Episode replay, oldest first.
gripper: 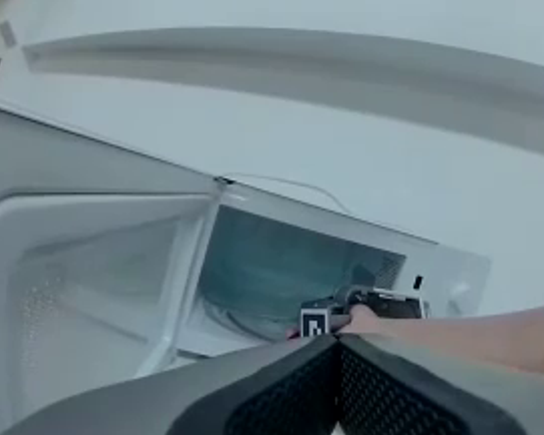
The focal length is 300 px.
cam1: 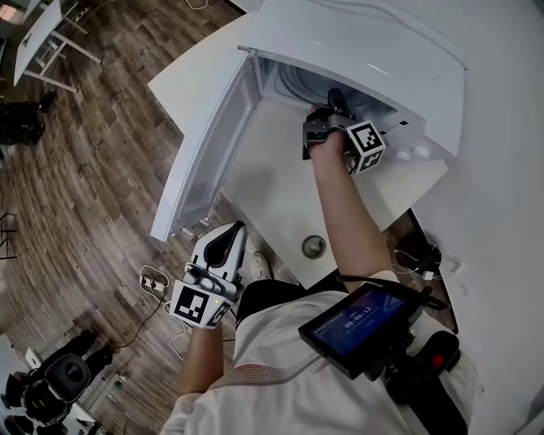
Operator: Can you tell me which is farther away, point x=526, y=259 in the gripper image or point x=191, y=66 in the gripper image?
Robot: point x=191, y=66 in the gripper image
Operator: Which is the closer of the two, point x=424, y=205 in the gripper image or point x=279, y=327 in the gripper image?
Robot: point x=279, y=327 in the gripper image
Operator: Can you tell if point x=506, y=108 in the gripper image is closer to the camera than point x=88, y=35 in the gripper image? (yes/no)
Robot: yes
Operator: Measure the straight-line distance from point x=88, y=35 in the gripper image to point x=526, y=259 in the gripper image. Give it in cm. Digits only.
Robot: 200.4
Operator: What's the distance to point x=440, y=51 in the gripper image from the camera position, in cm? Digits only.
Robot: 59.5
